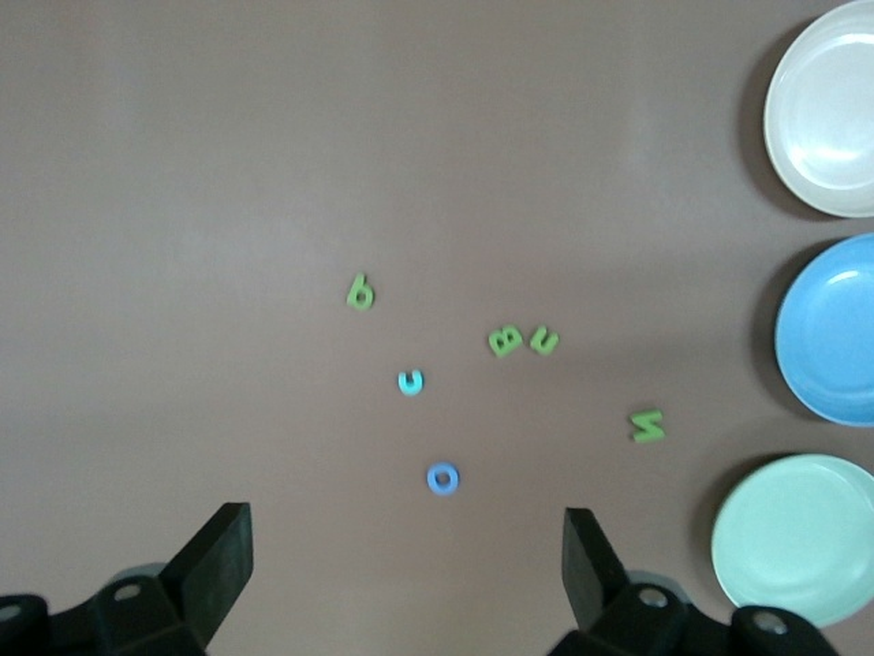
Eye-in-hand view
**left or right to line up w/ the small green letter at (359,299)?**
Left

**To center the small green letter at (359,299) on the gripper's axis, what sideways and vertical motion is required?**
75mm to the left, 63mm up

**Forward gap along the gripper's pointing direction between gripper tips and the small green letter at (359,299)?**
392mm

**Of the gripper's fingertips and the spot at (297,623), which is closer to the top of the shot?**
The gripper's fingertips

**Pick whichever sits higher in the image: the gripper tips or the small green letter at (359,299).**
The small green letter at (359,299)

